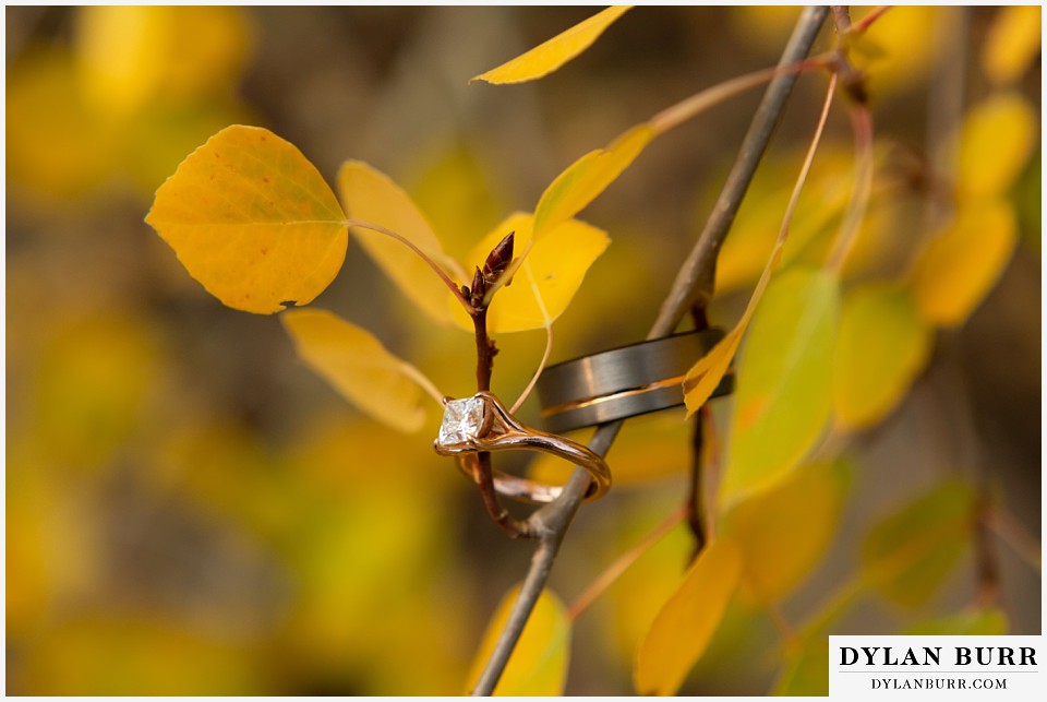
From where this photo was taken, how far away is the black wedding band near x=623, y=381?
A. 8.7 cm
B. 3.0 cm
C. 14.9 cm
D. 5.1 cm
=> C
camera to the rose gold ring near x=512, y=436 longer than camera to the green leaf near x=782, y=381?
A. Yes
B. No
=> B
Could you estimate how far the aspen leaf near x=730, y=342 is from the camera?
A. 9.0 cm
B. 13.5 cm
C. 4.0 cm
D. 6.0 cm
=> B
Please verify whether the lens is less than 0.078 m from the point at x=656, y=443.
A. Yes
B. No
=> B
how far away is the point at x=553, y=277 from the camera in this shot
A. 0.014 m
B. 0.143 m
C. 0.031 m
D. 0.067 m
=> B
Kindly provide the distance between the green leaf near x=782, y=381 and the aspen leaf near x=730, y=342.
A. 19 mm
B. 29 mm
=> B
